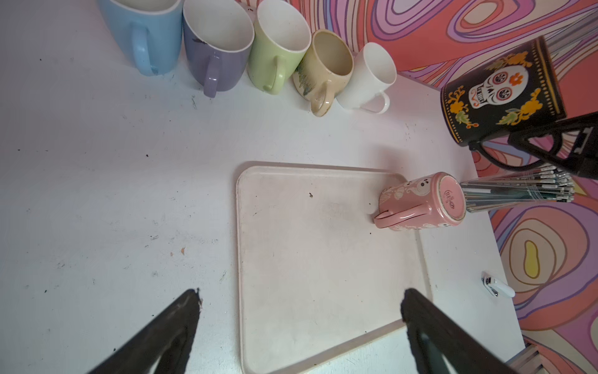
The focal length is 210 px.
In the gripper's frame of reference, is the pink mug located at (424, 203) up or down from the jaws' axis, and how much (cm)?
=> down by 9.2 centimetres
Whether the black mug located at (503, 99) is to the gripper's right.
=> yes
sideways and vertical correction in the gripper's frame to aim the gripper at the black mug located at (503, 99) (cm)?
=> right by 26.0 centimetres, up by 5.8 centimetres
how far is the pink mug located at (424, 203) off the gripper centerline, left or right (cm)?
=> right by 20.6 centimetres
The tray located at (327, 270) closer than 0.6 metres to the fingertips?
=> yes
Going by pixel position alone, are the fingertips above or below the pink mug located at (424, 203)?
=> below
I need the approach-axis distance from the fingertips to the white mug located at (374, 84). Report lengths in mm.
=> about 340 millimetres
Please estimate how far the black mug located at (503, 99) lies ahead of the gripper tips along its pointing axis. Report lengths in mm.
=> about 217 millimetres
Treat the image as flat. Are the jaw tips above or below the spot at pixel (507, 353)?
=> above
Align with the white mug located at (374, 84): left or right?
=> right
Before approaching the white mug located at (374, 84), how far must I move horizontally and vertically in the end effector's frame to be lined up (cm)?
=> right by 13.6 centimetres, up by 6.8 centimetres
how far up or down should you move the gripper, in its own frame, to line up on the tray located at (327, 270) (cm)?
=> down by 18.3 centimetres
